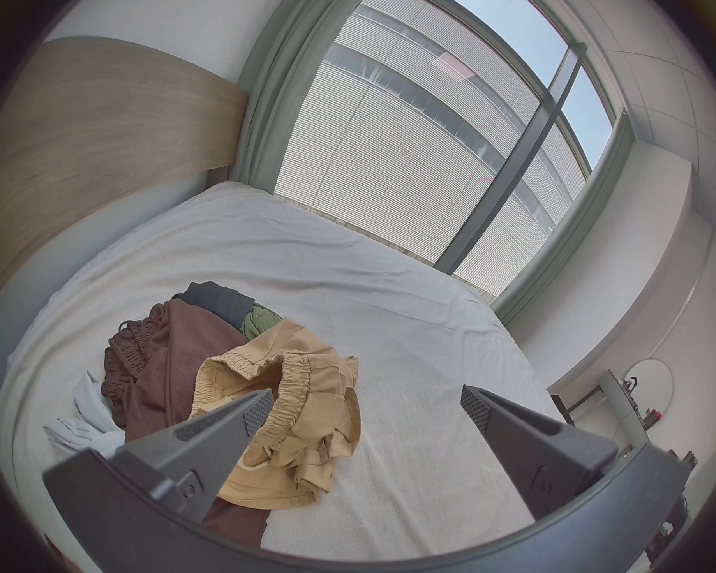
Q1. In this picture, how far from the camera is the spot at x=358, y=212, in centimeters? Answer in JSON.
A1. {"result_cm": 128.4}

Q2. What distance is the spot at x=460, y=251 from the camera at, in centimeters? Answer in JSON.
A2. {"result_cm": 141.3}

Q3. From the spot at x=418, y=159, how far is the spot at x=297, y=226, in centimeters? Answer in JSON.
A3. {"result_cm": 88.3}

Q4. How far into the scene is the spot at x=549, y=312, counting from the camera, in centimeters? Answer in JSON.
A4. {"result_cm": 147.2}

